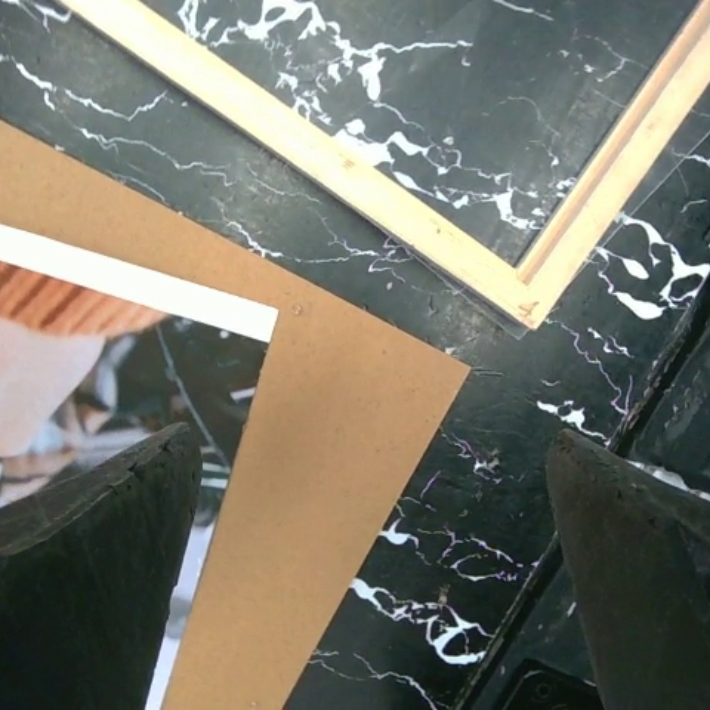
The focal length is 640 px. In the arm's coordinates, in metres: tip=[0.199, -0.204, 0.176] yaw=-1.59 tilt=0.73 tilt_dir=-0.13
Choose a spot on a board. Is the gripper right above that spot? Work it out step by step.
Board: pixel (351, 385)
Spot straight below the gripper: (344, 350)
Error right in the picture ≈ 0.003 m
Error up in the picture ≈ -0.017 m
Picture right, in the arm's axes = (cos(yaw), sin(yaw)) = (cos(-1.59), sin(-1.59)) = (-0.019, -1.000)
Picture up, in the arm's axes = (-sin(yaw), cos(yaw)) = (1.000, -0.019)
Move = error right × picture right + error up × picture up = 0.003 × (-0.019, -1.000) + (-0.017) × (1.000, -0.019) = (-0.017, -0.003) m
New position = tip + move = (0.199, -0.204) + (-0.017, -0.003) = (0.182, -0.207) m
Distance to move = √((-0.017)² + (-0.003)²) = 0.017 m
Lined up (within 0.02 m)? 0.017 < 0.02, so yes
